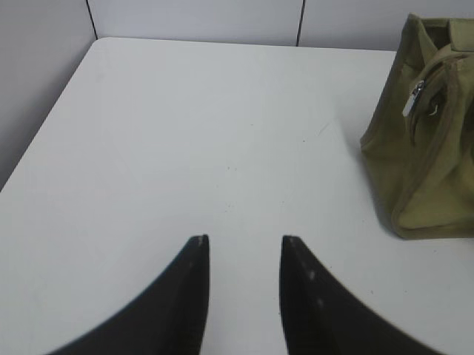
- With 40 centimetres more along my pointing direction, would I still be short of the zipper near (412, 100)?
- no
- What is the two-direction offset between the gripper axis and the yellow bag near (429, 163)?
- Go 17.1 centimetres right and 4.1 centimetres down.
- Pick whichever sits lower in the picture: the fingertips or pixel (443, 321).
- Pixel (443, 321) is lower in the picture.
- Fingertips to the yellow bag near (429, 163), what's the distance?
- 27.7 centimetres away.
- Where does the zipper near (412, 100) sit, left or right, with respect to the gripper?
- From what I can see, right.
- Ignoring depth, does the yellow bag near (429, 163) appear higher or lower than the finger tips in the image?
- In the image, the yellow bag near (429, 163) appears higher than the finger tips.
